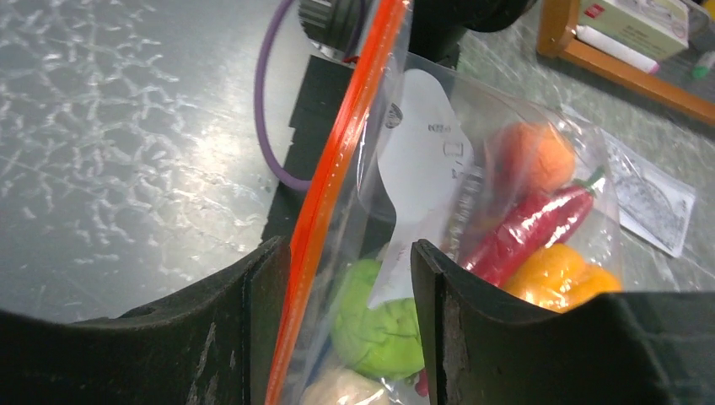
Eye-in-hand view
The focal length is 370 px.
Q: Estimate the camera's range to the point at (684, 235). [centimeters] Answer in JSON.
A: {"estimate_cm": 37.7}
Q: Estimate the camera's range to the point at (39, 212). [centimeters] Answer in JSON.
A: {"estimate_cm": 23.1}
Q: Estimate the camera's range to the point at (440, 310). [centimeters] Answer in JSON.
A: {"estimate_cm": 9.4}
